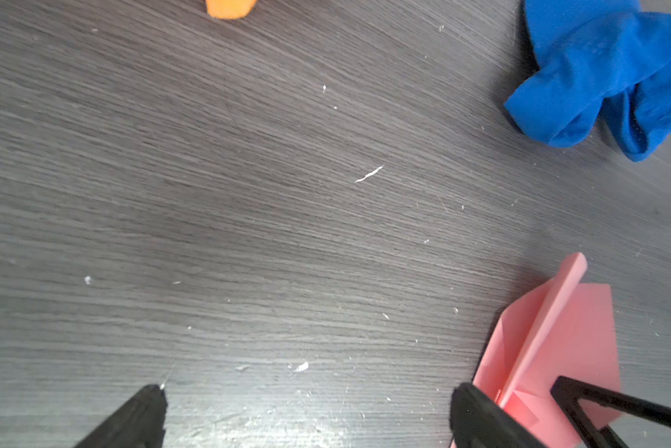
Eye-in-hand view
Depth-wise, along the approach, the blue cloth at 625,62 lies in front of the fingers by 169 mm.
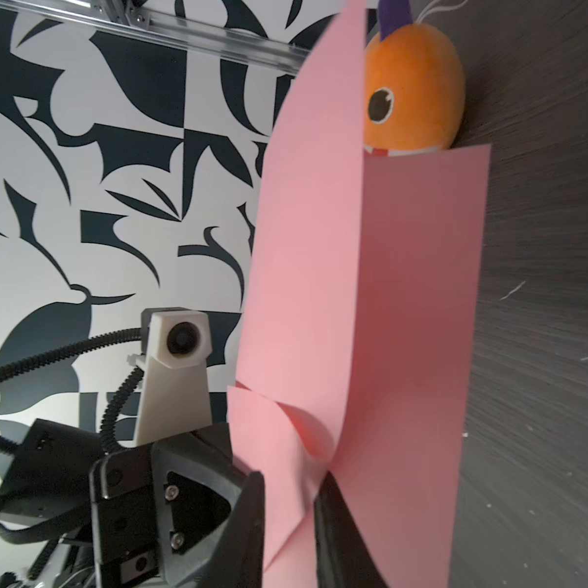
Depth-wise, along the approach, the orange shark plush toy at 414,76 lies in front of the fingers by 228 mm.
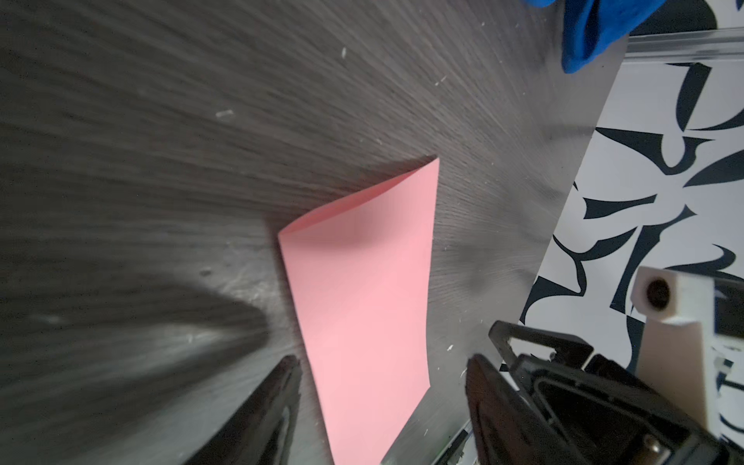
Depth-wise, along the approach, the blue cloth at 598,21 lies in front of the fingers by 158 mm.
